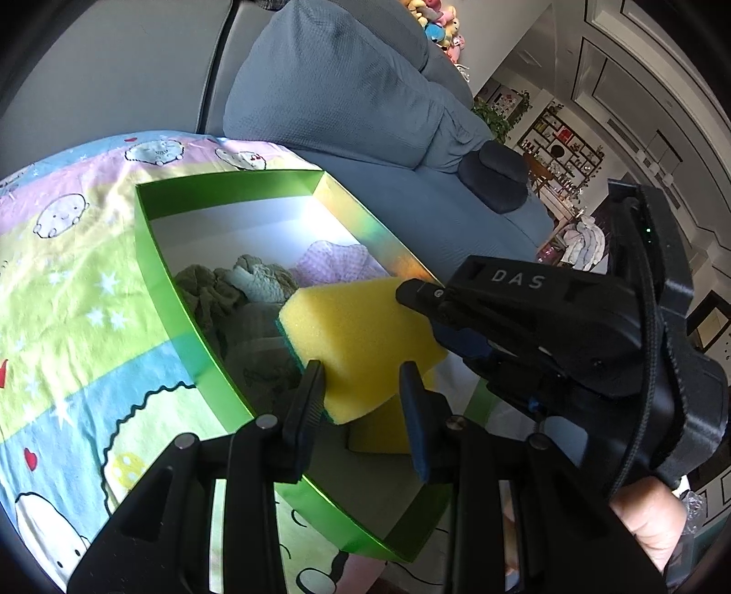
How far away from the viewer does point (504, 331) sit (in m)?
0.101

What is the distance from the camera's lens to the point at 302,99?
401 millimetres

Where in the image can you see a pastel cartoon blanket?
(69,274)

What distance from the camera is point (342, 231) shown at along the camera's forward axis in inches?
11.70

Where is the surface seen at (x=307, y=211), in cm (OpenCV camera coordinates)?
(-6.9, -10.2, 31.3)

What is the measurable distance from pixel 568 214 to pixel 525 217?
6.898ft

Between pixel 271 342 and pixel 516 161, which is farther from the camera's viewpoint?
pixel 516 161

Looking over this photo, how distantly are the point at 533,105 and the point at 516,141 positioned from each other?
765 millimetres

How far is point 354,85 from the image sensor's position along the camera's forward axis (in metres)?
0.433

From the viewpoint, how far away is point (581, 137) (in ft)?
9.511

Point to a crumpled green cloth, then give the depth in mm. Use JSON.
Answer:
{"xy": [215, 293], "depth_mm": 163}

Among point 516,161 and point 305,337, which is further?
point 516,161

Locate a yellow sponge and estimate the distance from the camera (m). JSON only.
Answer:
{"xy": [361, 338], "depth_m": 0.134}

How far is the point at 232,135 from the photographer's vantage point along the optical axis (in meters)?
0.429

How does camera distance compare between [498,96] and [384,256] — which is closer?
[384,256]

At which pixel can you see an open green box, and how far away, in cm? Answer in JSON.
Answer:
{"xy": [156, 256], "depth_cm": 12.0}

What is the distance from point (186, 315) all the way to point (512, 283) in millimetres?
135

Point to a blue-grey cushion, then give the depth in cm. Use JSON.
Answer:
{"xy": [347, 92], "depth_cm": 43.8}

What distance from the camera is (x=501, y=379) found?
15.0 centimetres

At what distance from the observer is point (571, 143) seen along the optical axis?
3.050 metres

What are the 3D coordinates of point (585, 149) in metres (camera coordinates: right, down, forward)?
(3.444, -2.370, 2.940)

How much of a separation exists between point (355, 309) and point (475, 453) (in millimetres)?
94
